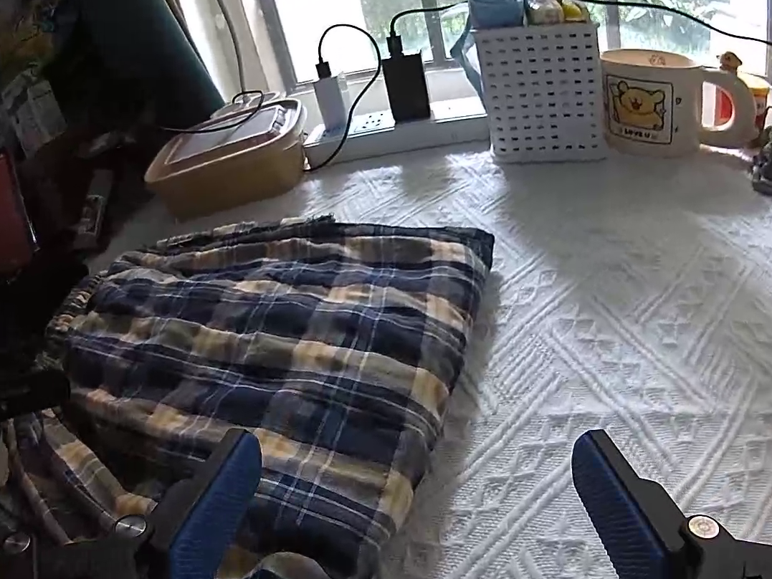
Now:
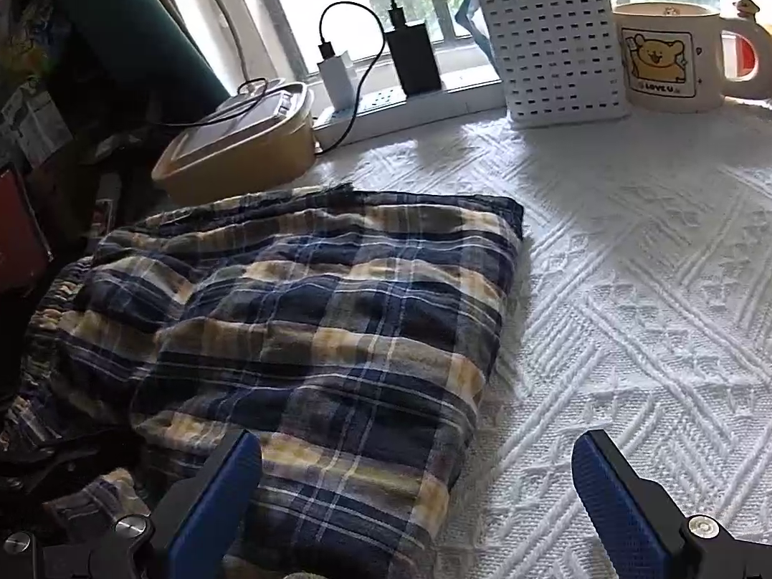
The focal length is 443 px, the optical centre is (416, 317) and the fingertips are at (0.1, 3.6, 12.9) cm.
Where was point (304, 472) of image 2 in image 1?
[284, 464]
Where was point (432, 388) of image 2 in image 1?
[398, 397]
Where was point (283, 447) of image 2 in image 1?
[264, 440]
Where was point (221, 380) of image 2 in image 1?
[205, 376]
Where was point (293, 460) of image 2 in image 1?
[274, 452]
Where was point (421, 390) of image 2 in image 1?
[388, 398]
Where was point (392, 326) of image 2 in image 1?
[365, 342]
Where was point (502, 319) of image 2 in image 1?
[467, 340]
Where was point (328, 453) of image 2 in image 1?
[305, 447]
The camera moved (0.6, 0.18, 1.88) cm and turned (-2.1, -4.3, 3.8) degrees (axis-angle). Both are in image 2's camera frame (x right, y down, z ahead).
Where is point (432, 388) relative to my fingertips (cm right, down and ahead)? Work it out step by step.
Match in image 1: (398, 397)
Lens distortion: small
With the camera's turn undone = (398, 397) rotated by (2.1, 4.3, -3.8) degrees = (436, 380)
Parallax in y = 380 - 388 = -8 px, too small to triangulate
Depth: about 13.2 cm
Right of the camera = (x - centre x) * depth / focal length = (432 - 416) * 13.2 / 443 = 0.5 cm
Down from the camera = (y - centre y) * depth / focal length = (388 - 317) * 13.2 / 443 = 2.1 cm
From the fingertips = (right, down, depth) - fingertips = (0.5, 2.1, 13.2) - (0.1, 3.6, 12.9) = (0.4, -1.5, 0.3) cm
Is that point where the fingertips would close? maybe
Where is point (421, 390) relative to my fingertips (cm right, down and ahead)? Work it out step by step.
Match in image 1: (388, 398)
Lens distortion: small
With the camera's turn undone = (388, 398) rotated by (2.1, 4.3, -3.8) degrees = (426, 382)
Parallax in y = 382 - 390 = -8 px, too small to triangulate
Depth: about 13.0 cm
Right of the camera = (x - centre x) * depth / focal length = (421 - 416) * 13.0 / 443 = 0.1 cm
Down from the camera = (y - centre y) * depth / focal length = (390 - 317) * 13.0 / 443 = 2.1 cm
From the fingertips = (right, down, depth) - fingertips = (0.1, 2.1, 13.0) - (0.1, 3.6, 12.9) = (0.0, -1.5, 0.1) cm
Is that point where the fingertips would close? maybe
